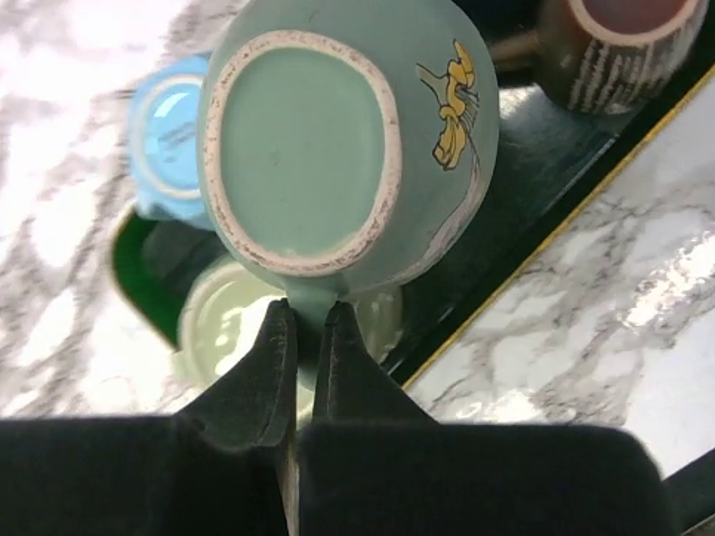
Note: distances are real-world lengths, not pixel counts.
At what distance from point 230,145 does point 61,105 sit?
1.022ft

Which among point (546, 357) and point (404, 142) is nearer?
point (404, 142)

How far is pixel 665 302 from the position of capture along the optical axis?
0.28 meters

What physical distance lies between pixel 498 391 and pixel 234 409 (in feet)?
0.82

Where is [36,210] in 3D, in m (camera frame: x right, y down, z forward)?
(-0.216, -0.038, 0.380)

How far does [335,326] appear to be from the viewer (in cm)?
12.3

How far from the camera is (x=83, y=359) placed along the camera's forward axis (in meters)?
0.39

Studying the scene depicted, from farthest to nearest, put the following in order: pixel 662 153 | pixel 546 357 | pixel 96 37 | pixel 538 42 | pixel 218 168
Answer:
1. pixel 96 37
2. pixel 546 357
3. pixel 662 153
4. pixel 538 42
5. pixel 218 168

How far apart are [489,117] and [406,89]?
0.087ft

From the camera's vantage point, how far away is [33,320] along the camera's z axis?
1.286ft

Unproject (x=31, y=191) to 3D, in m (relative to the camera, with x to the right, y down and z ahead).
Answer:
(-0.218, -0.051, 0.379)

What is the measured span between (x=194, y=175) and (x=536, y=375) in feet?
0.65

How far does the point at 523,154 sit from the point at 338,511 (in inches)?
11.02

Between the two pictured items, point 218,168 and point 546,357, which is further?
point 546,357

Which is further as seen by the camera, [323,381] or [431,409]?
[431,409]

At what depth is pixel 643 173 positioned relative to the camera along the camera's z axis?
27.7cm

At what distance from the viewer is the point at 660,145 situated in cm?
27.4

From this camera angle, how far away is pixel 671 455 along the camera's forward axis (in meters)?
0.29

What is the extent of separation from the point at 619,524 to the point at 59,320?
1.361ft

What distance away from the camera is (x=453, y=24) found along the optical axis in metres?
0.12

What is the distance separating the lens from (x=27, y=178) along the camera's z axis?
0.38m

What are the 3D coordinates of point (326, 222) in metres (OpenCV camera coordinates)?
(-0.006, -0.009, 0.114)

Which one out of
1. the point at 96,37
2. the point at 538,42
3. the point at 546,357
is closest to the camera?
the point at 538,42
